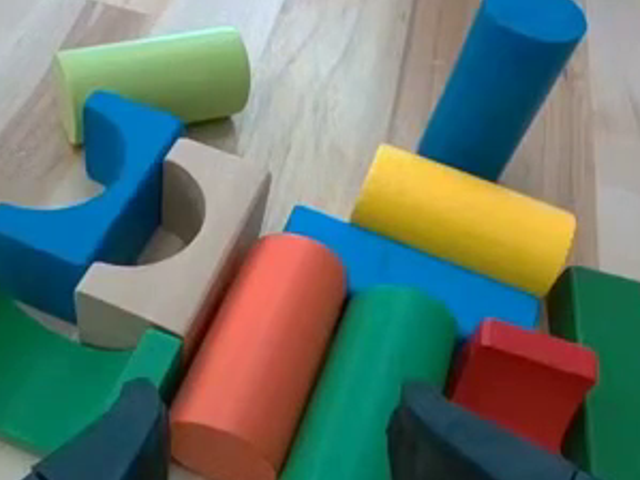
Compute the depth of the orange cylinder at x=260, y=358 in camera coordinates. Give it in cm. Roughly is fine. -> The camera is 15 cm from the orange cylinder at x=260, y=358.
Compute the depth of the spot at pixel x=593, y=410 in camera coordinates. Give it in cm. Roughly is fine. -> The camera is 19 cm from the spot at pixel x=593, y=410.
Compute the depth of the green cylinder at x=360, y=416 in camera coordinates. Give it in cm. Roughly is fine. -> The camera is 15 cm from the green cylinder at x=360, y=416.
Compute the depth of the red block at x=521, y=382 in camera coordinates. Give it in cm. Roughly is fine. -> The camera is 17 cm from the red block at x=521, y=382.
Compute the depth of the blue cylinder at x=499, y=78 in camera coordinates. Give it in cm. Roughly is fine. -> The camera is 21 cm from the blue cylinder at x=499, y=78.
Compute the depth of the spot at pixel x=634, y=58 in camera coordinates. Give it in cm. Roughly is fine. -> The camera is 31 cm from the spot at pixel x=634, y=58.
